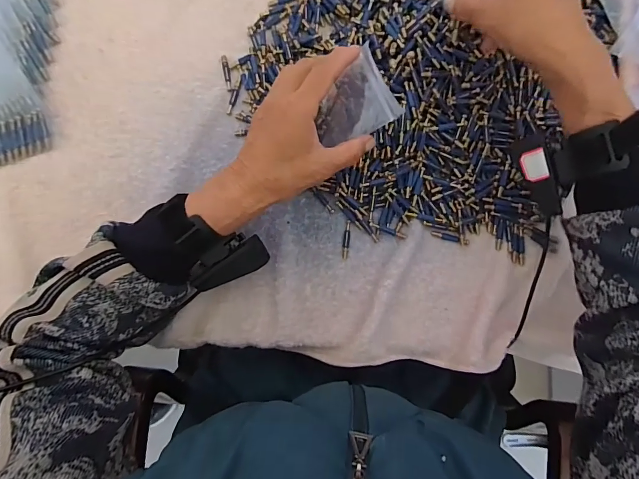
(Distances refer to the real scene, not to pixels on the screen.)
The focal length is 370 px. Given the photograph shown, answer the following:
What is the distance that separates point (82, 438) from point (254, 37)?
1.273 ft

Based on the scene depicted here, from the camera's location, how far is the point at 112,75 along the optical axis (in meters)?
0.41

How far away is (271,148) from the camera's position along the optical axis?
0.974 feet

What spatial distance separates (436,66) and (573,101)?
150 mm

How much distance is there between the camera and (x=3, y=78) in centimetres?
37.7

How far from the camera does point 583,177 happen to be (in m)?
0.27

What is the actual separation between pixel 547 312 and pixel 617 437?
0.479ft

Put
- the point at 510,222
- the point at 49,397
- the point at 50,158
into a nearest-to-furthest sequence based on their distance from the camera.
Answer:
the point at 49,397 → the point at 510,222 → the point at 50,158

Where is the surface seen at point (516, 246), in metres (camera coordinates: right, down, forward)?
(0.207, 0.007, 0.370)

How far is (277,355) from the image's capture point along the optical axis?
442 millimetres

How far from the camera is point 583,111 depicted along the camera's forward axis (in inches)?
9.83

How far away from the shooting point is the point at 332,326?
37.8 cm

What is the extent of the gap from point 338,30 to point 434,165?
0.18 m

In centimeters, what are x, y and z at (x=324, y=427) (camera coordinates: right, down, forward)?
(0.4, 12.8, 25.2)

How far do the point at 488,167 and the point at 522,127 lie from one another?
0.06m

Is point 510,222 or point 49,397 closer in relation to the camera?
point 49,397

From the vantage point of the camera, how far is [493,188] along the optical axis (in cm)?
36.7

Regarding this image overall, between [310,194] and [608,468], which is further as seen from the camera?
[310,194]

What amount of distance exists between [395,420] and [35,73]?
485mm

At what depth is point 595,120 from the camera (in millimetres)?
245

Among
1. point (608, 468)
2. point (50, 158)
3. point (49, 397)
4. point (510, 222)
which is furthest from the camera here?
point (50, 158)

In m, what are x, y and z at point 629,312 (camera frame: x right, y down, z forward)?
(0.236, 0.055, 0.263)

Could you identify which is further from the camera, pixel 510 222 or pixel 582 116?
pixel 510 222
